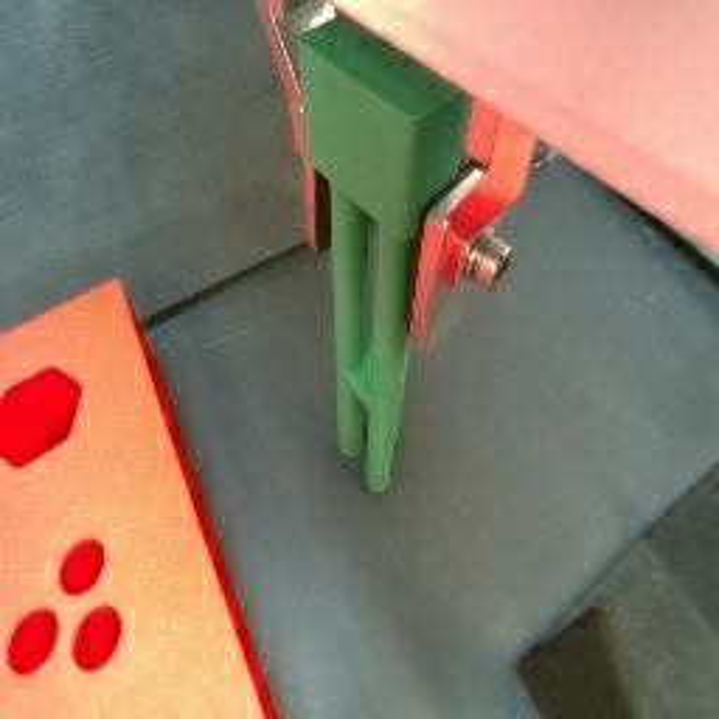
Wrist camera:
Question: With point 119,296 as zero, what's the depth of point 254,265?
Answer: About 6.8 cm

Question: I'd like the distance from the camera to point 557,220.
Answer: About 30.5 cm

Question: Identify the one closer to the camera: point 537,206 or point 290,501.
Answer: Point 290,501

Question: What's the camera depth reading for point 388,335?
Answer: About 14.3 cm

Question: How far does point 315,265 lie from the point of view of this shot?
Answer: About 28.3 cm

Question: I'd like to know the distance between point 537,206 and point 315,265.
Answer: About 16.2 cm

